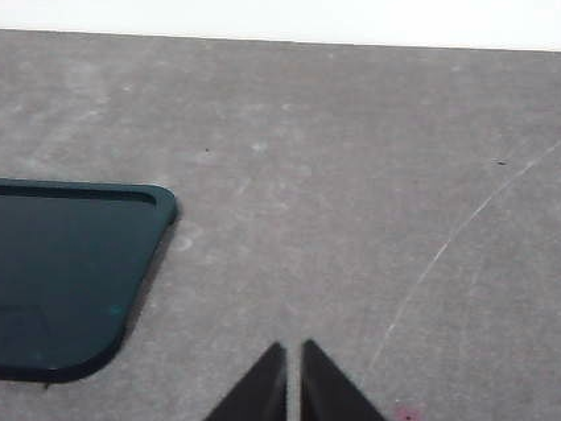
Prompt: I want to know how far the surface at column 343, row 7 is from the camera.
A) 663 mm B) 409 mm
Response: A

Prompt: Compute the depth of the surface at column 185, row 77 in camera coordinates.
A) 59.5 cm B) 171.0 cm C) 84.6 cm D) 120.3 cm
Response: A

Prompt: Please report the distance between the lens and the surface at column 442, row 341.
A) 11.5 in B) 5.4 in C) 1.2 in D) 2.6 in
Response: A

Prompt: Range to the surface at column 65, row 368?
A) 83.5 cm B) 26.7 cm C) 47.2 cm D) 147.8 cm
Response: B

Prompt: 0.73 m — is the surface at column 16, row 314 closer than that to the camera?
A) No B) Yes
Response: B

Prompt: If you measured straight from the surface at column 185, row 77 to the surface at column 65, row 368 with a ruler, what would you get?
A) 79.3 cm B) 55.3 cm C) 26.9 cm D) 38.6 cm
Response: D

